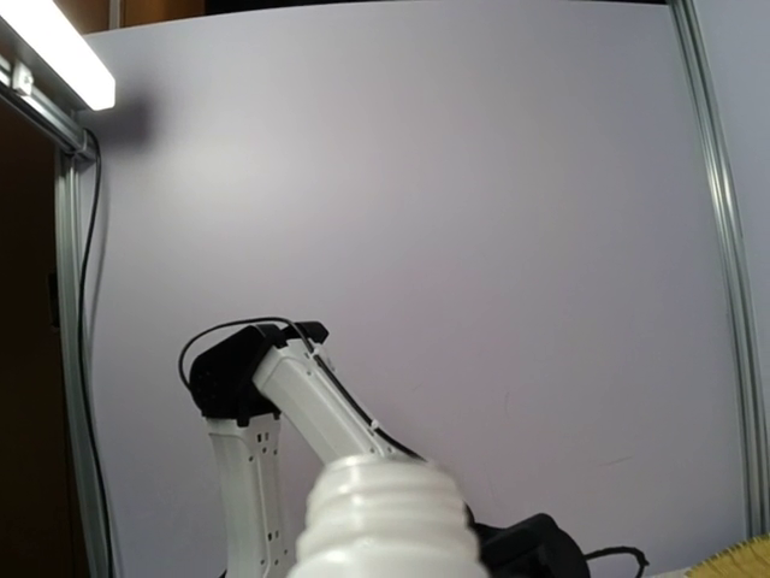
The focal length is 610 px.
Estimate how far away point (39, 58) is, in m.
0.593
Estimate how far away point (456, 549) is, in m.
0.086
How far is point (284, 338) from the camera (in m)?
0.557
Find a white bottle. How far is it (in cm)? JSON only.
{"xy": [386, 518], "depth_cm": 8.8}
